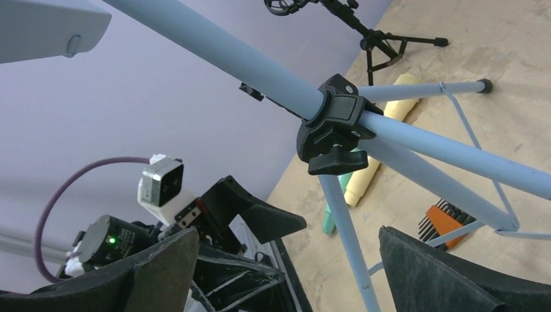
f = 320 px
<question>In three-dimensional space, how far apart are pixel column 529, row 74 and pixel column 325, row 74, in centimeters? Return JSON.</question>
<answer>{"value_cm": 46.1}</answer>
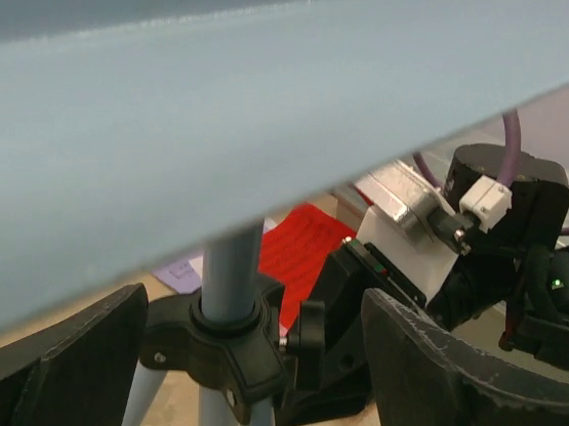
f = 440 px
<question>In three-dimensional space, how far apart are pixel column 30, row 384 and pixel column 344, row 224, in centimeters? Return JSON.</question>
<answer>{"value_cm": 63.0}</answer>
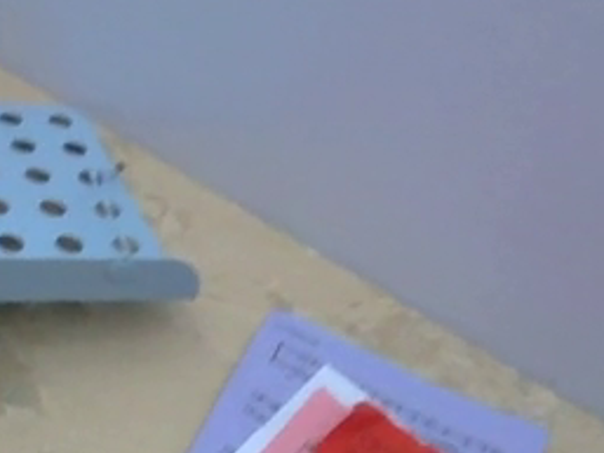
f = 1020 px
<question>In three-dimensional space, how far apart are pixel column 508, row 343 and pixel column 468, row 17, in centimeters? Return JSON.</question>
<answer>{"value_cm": 24.9}</answer>
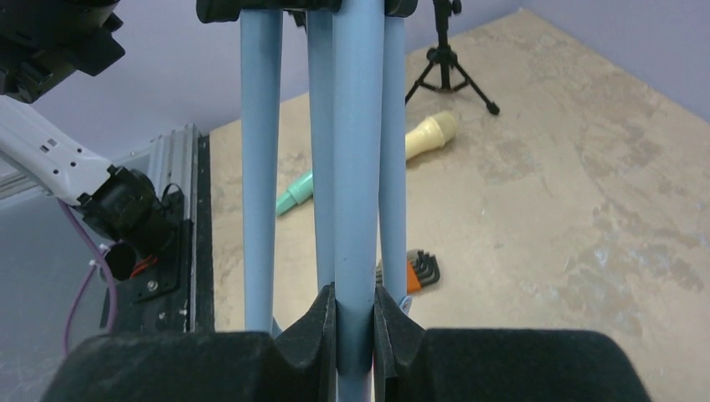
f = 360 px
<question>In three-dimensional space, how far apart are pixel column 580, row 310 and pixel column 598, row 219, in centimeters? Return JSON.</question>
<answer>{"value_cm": 12.0}</answer>
